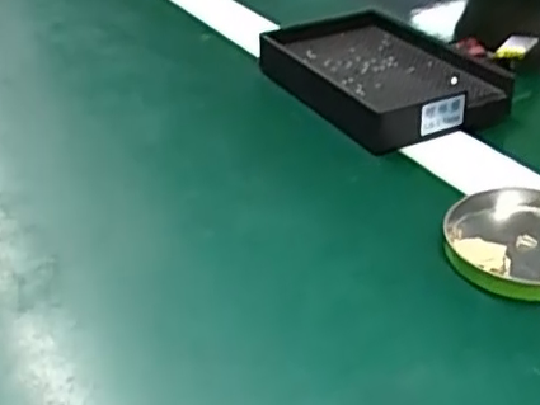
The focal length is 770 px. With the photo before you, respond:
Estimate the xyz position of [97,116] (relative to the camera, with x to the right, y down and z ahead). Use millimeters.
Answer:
(-106, -53, 468)

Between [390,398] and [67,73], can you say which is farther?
[67,73]

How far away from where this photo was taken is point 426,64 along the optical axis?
0.451m

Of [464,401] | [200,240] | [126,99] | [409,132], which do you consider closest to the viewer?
[464,401]

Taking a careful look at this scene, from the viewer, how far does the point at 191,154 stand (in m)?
0.414

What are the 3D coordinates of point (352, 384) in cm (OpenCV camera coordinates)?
(2.9, 6.3, 26.7)

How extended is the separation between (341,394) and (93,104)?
0.286 metres

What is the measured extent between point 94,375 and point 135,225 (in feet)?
0.340

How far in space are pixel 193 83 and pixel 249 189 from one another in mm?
132

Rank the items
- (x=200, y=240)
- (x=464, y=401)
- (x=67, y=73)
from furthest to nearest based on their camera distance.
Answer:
(x=67, y=73) → (x=200, y=240) → (x=464, y=401)

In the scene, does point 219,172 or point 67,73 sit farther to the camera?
point 67,73

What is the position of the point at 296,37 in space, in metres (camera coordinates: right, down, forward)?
(0.017, -0.105, 0.489)

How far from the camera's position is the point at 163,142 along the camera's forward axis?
0.428 metres

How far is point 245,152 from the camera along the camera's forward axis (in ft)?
1.338

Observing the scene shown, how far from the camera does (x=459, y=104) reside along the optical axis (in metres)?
0.402

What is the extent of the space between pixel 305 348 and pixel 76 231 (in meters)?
0.136

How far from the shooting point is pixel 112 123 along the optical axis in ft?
1.495

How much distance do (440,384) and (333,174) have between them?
14.4 cm

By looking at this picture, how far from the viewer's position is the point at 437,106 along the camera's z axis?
39.5 centimetres

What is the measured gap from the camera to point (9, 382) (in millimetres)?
274

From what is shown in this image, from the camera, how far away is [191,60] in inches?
20.06

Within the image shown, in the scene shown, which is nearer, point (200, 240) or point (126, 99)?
point (200, 240)

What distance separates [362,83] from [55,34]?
0.255 metres
